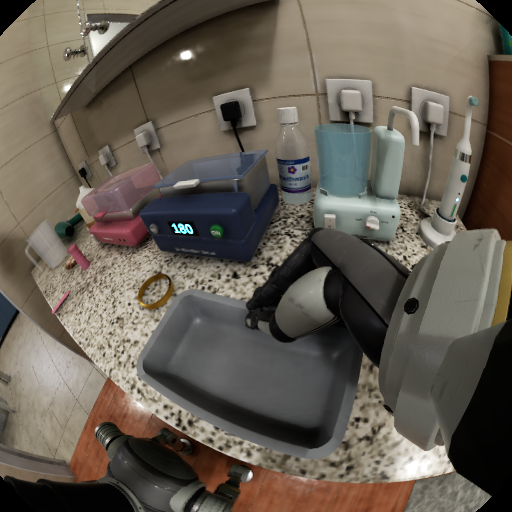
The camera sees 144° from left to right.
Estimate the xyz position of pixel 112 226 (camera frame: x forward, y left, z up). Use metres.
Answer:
(0.375, 0.323, 0.066)

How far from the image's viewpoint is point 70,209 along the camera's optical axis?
2.231 ft

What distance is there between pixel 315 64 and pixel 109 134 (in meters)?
0.638

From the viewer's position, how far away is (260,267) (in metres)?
0.280

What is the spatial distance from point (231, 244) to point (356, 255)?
202mm

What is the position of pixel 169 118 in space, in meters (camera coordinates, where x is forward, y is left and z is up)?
(0.394, 0.216, 0.343)

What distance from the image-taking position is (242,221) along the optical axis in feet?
0.777

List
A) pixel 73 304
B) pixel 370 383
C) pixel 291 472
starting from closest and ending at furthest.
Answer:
pixel 291 472
pixel 370 383
pixel 73 304

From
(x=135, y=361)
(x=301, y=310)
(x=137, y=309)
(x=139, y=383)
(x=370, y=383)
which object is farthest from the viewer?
(x=137, y=309)

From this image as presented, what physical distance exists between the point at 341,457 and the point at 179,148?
63.6cm

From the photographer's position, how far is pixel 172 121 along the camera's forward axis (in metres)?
0.399

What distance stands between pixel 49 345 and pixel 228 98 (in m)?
2.582

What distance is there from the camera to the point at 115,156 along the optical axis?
0.530 m

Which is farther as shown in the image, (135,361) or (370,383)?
(135,361)

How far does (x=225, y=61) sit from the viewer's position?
26.8 centimetres

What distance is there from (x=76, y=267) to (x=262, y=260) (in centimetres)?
51.0

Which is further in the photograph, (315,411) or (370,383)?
(370,383)

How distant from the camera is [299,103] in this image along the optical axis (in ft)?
0.993

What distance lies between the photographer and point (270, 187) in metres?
0.342

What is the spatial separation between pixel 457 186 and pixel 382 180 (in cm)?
12.3

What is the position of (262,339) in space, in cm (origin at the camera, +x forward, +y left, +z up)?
(15.5, -0.5, -6.7)

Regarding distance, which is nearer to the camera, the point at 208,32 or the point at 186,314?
the point at 186,314

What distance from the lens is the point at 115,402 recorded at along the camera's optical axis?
829 millimetres
